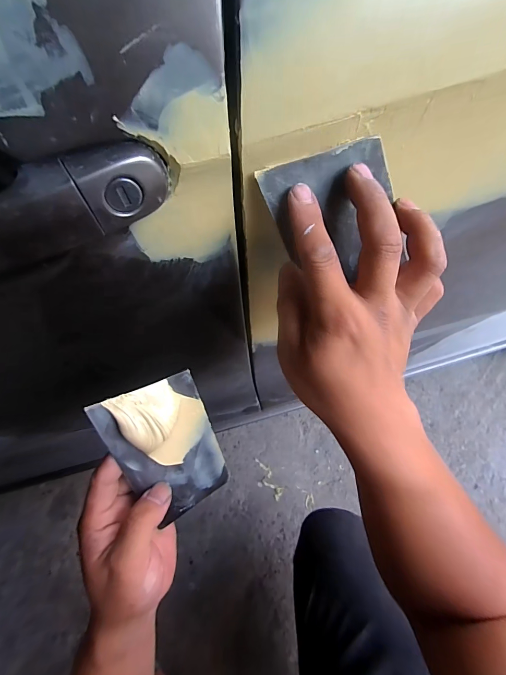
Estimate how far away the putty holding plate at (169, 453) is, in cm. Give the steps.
Endpoints: (133, 390), (193, 507)
True size ~ 10.2 cm
Apparent size = sqrt((193 - 133)**2 + (507 - 390)**2) = 131 px
Focal length ~ 340 px
Depth = focal length * true size / apparent size = 340 * 10.2 / 131 = 26.5 cm
